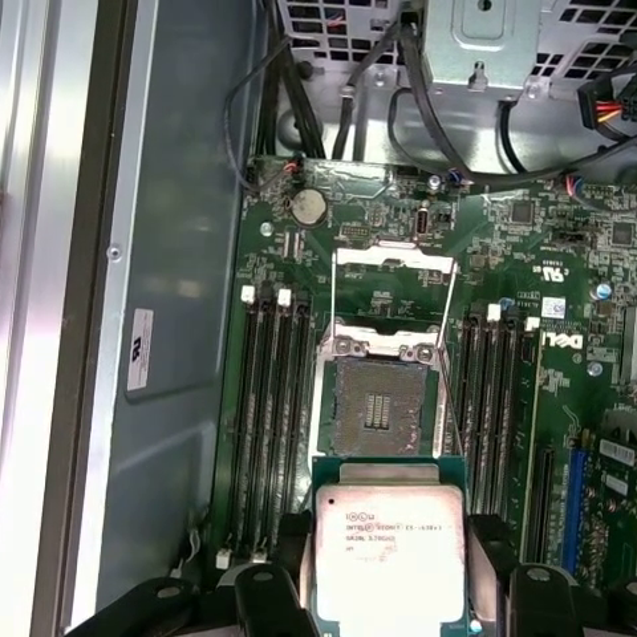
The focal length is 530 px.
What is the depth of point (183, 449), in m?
0.26
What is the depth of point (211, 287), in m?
0.27
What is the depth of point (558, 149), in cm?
31.5
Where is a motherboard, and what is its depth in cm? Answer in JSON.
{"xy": [536, 337], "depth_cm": 28.3}
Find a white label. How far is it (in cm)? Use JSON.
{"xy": [142, 328], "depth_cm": 19.5}
